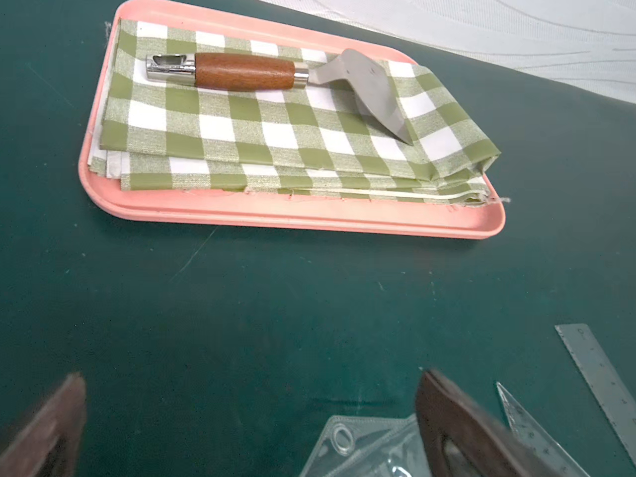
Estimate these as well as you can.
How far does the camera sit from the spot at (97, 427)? 0.125 meters
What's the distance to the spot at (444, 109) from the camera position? 0.306 meters
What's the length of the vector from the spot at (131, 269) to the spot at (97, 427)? 0.065 meters
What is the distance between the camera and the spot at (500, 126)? 0.396 meters
